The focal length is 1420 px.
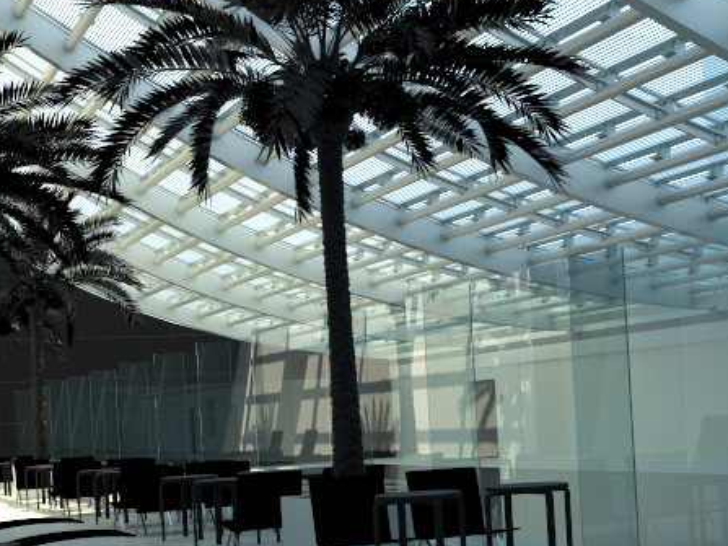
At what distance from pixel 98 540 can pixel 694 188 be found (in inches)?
393

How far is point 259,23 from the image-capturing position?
65.5ft

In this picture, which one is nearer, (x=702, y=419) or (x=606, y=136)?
(x=702, y=419)

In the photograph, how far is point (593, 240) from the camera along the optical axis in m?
25.7

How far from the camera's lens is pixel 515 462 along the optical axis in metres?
13.0

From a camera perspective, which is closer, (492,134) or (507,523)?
(507,523)

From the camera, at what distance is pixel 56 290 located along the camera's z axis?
100 ft

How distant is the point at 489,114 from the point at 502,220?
1196 cm

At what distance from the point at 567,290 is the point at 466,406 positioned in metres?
2.14

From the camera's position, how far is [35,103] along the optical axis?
61.8ft

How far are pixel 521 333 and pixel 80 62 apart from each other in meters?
14.4

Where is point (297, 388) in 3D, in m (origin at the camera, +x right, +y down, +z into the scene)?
(-0.88, 1.54, 18.85)

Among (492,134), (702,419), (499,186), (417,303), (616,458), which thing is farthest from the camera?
(499,186)

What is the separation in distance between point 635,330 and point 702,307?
92cm

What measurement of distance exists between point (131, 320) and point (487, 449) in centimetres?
2011

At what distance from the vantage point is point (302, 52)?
12776 mm

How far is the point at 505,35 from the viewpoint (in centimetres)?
1802

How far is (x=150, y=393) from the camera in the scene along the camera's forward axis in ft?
87.8

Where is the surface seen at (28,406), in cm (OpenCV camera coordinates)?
(-934, 377, 4013)

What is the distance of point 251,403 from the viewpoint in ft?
68.2

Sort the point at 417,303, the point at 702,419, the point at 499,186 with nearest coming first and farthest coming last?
the point at 702,419 < the point at 417,303 < the point at 499,186

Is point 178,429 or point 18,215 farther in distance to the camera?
point 178,429

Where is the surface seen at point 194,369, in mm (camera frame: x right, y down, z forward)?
(-2804, 1616, 23765)
